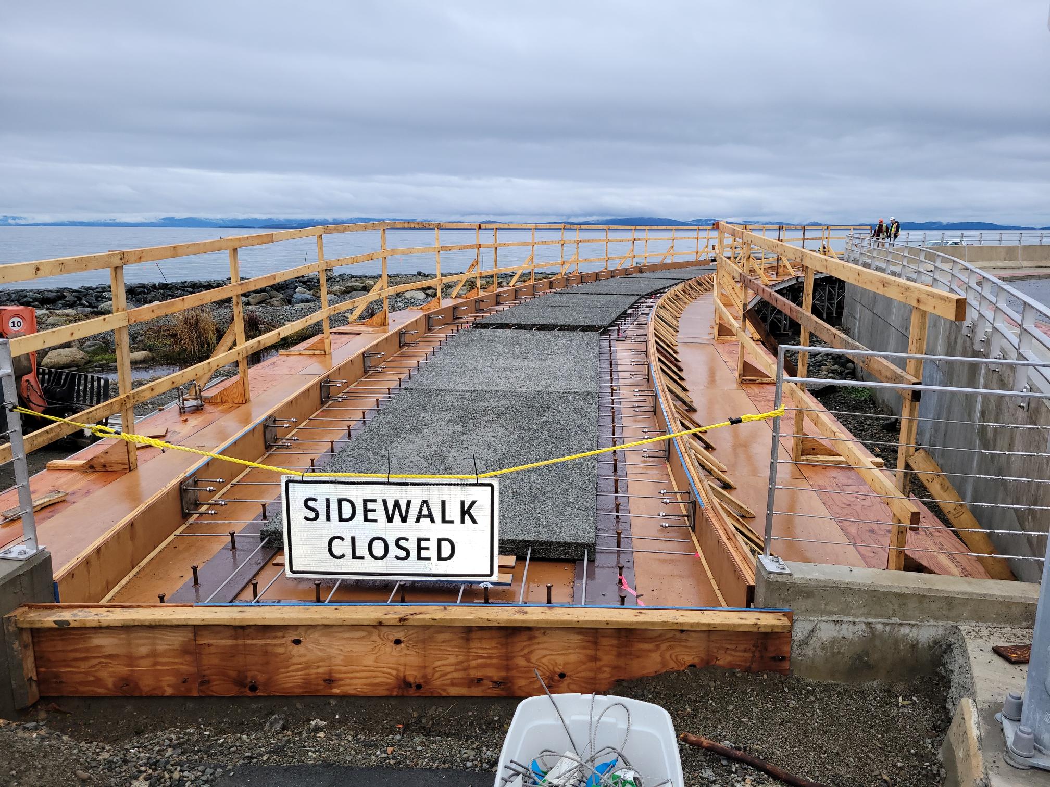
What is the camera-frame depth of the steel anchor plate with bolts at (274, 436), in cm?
603.1
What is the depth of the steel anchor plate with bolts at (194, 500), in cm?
481.6
